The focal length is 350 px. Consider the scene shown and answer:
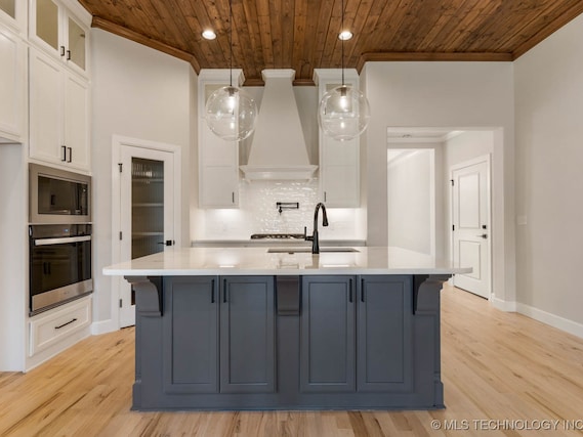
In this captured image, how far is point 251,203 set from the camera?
16.9 feet

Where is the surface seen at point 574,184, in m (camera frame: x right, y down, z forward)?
(2.81, -0.34, 3.45)

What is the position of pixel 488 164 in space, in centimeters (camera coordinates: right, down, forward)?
(277, -77, 489)

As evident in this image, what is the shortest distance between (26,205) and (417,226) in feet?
20.7

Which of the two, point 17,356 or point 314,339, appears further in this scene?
point 17,356

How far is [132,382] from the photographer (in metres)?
2.47

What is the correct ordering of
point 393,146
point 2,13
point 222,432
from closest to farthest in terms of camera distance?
1. point 222,432
2. point 2,13
3. point 393,146

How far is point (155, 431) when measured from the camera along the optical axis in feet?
6.17

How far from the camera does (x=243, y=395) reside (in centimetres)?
208

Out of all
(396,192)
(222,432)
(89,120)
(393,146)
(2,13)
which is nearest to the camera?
(222,432)

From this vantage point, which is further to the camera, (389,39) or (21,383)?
(389,39)

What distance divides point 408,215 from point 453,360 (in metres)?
4.94

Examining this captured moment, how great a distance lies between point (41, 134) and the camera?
2.81 m

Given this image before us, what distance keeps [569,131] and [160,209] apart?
4437 millimetres

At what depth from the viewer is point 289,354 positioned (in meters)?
2.09

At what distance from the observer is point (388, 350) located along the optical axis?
209cm

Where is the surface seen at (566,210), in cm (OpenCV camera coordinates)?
(281, -8, 356)

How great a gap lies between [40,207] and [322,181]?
3.16 m

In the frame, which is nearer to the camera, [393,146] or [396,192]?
[393,146]

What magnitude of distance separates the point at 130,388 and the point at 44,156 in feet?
6.50

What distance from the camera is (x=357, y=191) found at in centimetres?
472

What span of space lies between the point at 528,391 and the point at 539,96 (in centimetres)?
320

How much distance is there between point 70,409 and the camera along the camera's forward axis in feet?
6.96
